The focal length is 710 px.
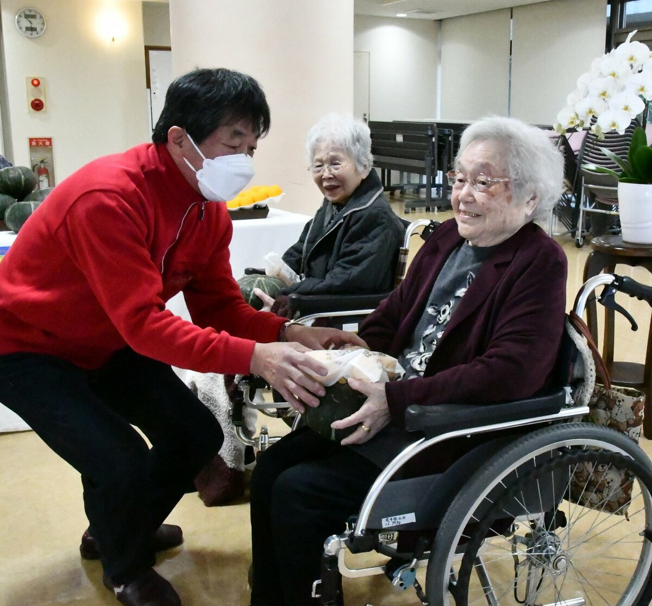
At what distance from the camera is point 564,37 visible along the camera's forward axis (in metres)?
10.6

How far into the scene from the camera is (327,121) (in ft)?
8.22

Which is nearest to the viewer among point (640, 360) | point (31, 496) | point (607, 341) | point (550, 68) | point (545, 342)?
point (545, 342)

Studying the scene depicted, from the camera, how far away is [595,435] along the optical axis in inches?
53.3

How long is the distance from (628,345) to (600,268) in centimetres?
126

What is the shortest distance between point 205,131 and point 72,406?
2.13 feet

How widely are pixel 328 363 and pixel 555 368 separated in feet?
1.52

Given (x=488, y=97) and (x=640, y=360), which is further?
(x=488, y=97)

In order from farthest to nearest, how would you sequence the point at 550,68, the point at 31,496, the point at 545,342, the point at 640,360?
the point at 550,68
the point at 640,360
the point at 31,496
the point at 545,342

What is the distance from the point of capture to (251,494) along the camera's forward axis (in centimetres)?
158

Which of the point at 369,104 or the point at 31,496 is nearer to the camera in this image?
the point at 31,496

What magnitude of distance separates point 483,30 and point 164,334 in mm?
11864

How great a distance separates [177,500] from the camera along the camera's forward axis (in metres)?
1.85

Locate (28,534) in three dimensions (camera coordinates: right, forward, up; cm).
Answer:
(-86, 207, -67)

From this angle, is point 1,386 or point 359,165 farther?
point 359,165

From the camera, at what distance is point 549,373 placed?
1.45 m

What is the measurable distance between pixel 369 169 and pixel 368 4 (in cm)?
926

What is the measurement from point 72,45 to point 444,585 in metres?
8.39

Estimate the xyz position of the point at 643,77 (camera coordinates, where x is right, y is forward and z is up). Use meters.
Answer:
(0.99, 2.22, 0.70)

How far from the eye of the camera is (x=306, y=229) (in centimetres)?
273

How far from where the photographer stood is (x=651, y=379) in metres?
2.66

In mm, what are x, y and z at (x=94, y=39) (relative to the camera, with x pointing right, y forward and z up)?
(-2715, 8367, 3084)

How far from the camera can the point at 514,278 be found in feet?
4.70
